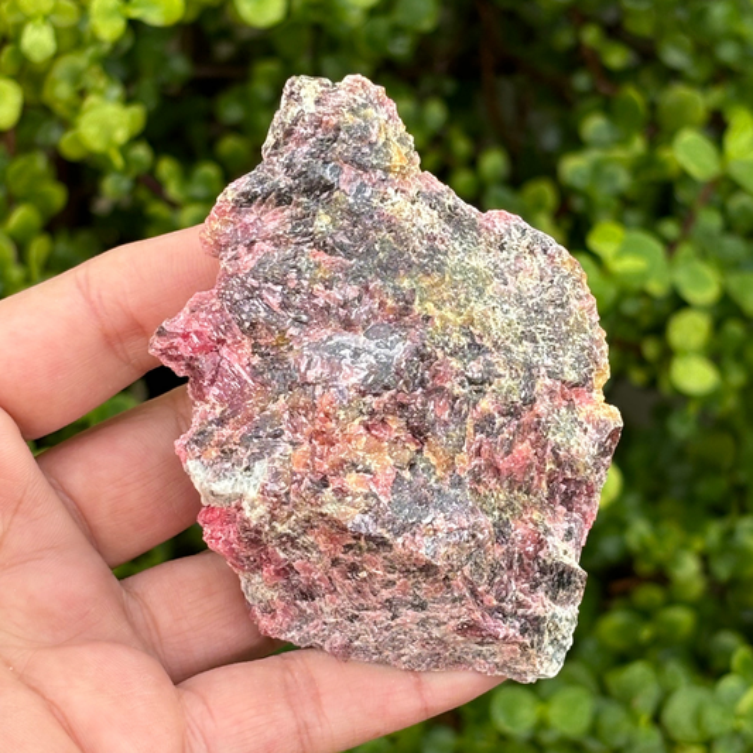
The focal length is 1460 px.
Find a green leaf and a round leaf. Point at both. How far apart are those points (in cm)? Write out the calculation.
Green leaf: at (642, 263), depth ≈ 29.9 cm
Round leaf: at (697, 154), depth ≈ 30.0 cm
Gap in the image plane ≈ 2.5 cm
Depth gap = 30.0 - 29.9 = 0.1 cm
Total distance = √(gap in the image plane² + depth gap²) = √(2.5² + 0.1²) = 2.5 cm
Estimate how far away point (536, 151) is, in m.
0.37
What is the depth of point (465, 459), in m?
0.26
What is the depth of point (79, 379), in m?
0.29
